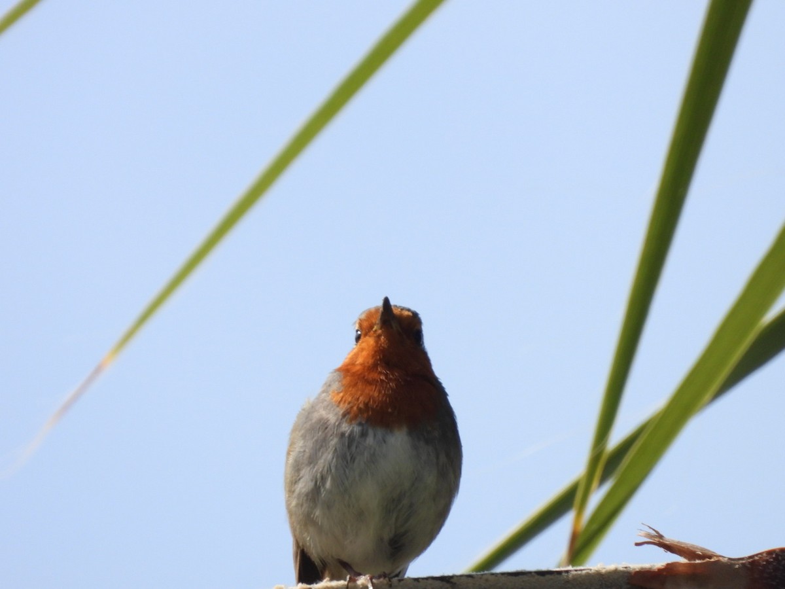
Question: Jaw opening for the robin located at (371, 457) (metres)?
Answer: around 0.066 m

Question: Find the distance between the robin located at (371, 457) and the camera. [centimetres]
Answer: around 49.2 cm

